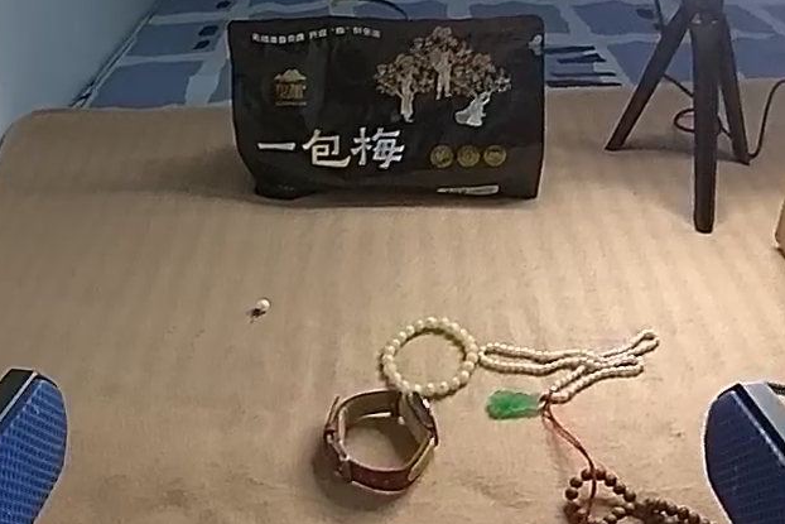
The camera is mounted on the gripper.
Would moving the green pendant rightward in the camera view bring it horizontally closer to the watch?
No
In Hebrew reading order, which of the green pendant or the watch would be read first?
The green pendant
